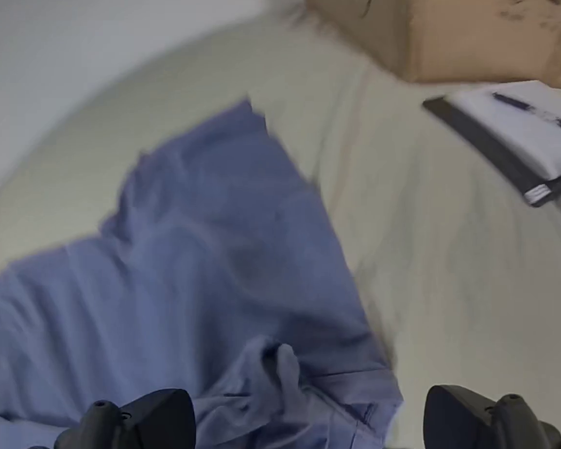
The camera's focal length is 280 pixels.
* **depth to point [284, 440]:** 11.7cm
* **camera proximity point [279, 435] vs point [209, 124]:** Point [279, 435]
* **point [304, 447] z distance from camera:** 11.4cm
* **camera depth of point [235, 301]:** 17.0cm
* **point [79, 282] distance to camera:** 23.4cm
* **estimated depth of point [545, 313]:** 11.8cm
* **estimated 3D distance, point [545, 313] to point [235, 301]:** 20.9cm
